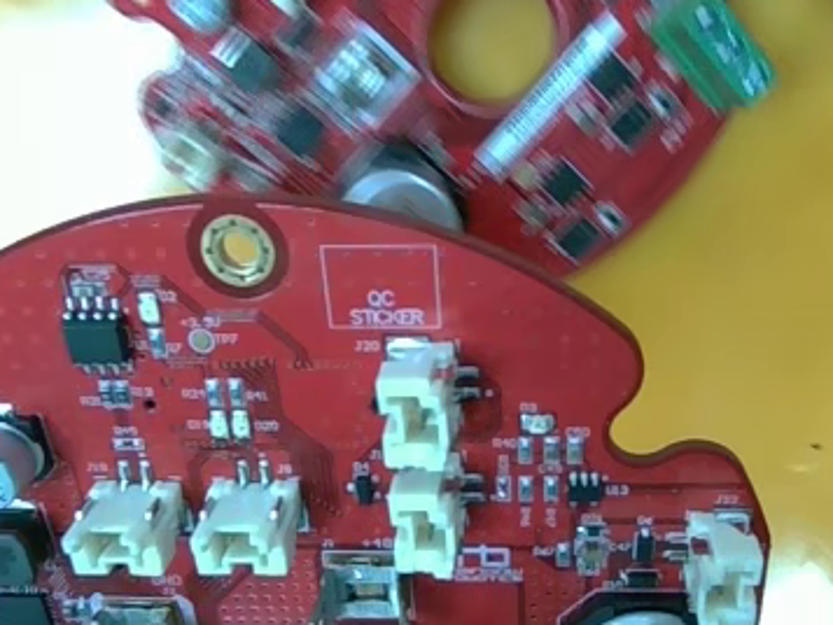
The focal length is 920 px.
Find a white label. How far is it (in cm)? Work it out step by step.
Location: (591, 47)
Edge pixels: (485, 169), (617, 21)
Apparent size = √((617 − 485)² + (169 − 21)²) = 198 px
True size ≈ 2.8 cm
Depth = focal length × true size ÷ apparent size = 920 × 2.8 ÷ 198 = 13.0 cm
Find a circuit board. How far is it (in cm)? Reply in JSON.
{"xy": [206, 434], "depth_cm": 9.1}
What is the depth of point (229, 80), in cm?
12.8
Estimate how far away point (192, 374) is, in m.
0.088
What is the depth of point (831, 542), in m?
0.170
